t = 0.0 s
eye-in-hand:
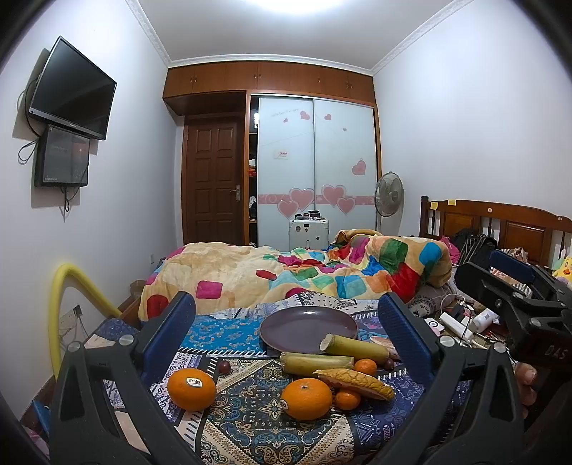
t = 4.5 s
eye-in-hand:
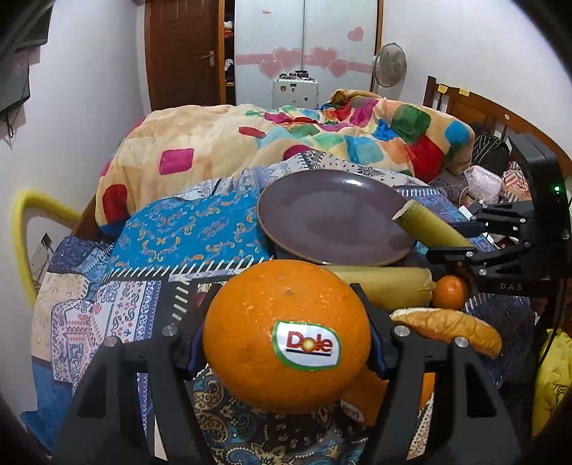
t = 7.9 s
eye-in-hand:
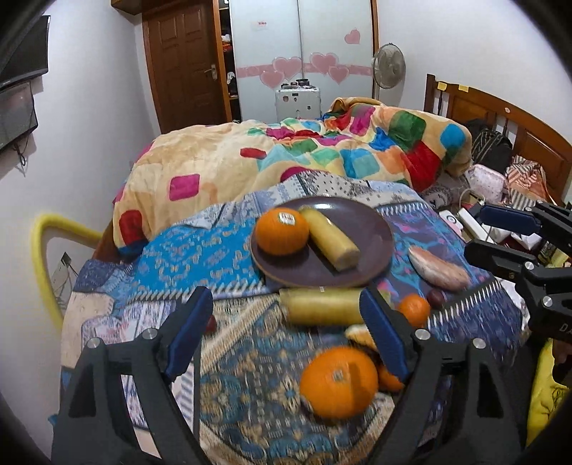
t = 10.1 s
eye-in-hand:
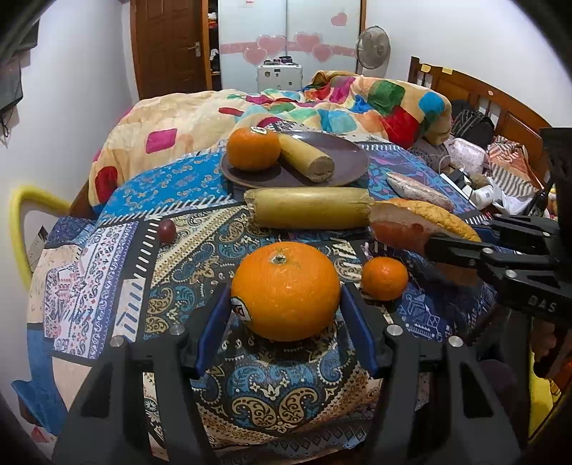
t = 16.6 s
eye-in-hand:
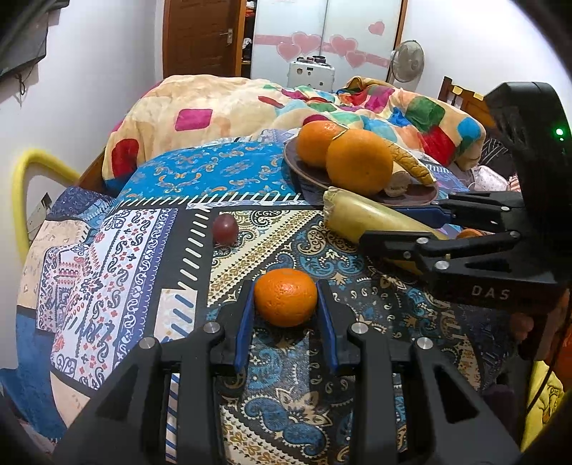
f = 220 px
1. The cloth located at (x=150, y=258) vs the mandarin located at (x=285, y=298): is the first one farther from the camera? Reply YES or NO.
YES
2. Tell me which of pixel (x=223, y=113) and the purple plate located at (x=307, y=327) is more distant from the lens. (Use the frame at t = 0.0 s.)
Pixel (x=223, y=113), by depth.
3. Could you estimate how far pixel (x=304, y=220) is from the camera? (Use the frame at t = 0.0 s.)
Its depth is about 2.00 meters.
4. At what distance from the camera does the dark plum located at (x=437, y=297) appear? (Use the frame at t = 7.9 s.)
About 0.20 meters from the camera.
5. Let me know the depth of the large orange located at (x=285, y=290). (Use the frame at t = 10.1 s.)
The depth is 0.10 meters.
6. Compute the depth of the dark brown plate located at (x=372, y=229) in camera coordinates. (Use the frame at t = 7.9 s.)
About 0.30 meters from the camera.
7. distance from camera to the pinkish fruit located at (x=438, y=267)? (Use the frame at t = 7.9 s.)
Maybe 0.22 meters.
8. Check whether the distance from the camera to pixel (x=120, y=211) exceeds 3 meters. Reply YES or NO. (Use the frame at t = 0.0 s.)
NO
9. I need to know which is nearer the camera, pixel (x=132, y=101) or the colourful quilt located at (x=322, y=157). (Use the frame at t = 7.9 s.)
The nearer one is the colourful quilt located at (x=322, y=157).
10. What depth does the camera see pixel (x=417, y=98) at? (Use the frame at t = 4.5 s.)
I'd estimate 1.35 meters.
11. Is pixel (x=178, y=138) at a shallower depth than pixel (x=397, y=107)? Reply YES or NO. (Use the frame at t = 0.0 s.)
NO
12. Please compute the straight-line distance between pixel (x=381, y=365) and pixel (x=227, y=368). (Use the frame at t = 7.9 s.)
I'd say 0.14 meters.
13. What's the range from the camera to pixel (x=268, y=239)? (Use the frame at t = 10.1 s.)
That's 0.19 meters.
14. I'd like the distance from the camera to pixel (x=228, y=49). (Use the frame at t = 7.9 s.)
Roughly 1.40 meters.
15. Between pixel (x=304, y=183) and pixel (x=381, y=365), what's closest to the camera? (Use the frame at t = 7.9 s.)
Pixel (x=381, y=365), by the look of it.
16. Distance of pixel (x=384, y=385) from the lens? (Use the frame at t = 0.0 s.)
About 0.20 meters from the camera.
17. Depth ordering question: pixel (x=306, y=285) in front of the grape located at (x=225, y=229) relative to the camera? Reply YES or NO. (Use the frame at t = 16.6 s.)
YES
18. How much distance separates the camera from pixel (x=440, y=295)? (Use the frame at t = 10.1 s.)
0.14 meters.
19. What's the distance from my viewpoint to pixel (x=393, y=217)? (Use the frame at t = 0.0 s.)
Somewhere near 2.11 meters.
